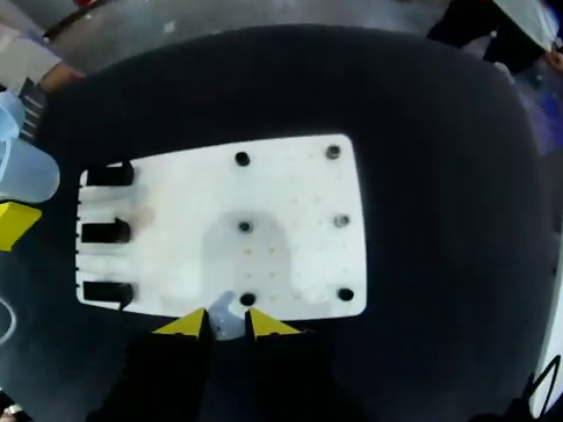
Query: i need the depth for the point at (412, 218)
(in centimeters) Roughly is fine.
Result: about 20cm
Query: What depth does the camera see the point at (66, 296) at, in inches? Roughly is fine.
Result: about 8in
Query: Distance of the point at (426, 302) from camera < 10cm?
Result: no
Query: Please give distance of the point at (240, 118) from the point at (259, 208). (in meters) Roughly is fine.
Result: about 0.09m
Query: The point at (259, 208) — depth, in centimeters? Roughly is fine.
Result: about 20cm
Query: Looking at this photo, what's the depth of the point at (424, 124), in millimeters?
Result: about 220mm
